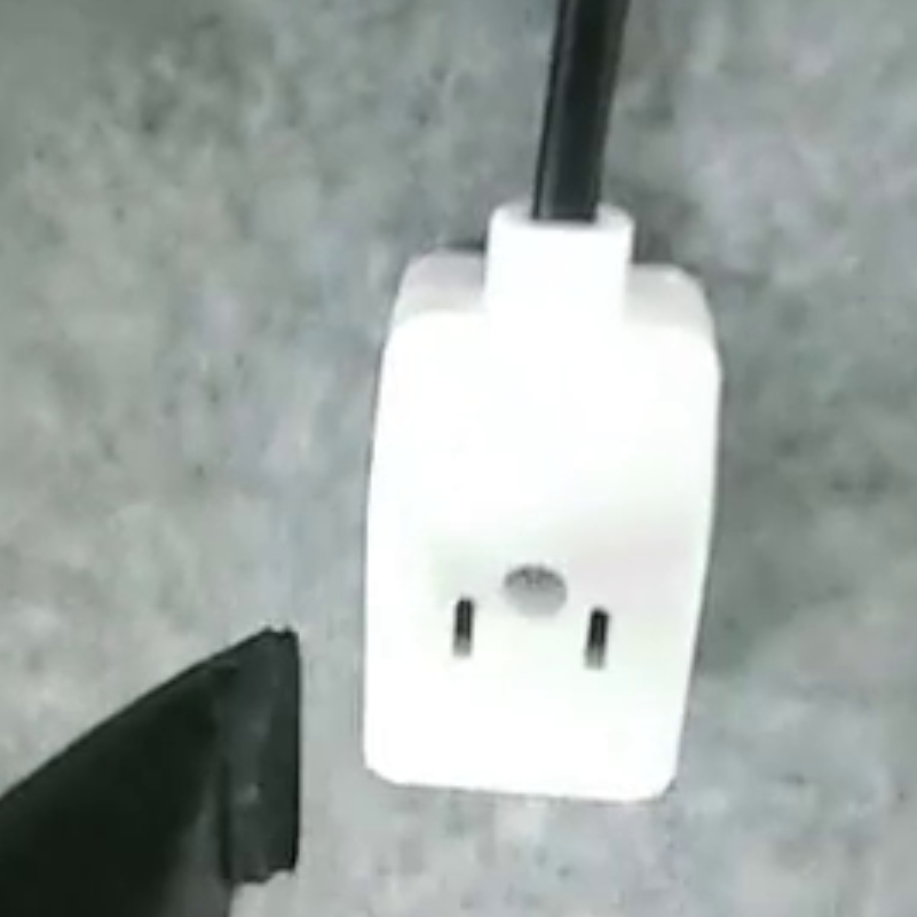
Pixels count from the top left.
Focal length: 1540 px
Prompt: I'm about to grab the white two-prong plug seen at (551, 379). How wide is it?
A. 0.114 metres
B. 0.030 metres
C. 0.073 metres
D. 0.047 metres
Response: B

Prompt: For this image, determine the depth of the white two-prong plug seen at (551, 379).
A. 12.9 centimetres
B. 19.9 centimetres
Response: A

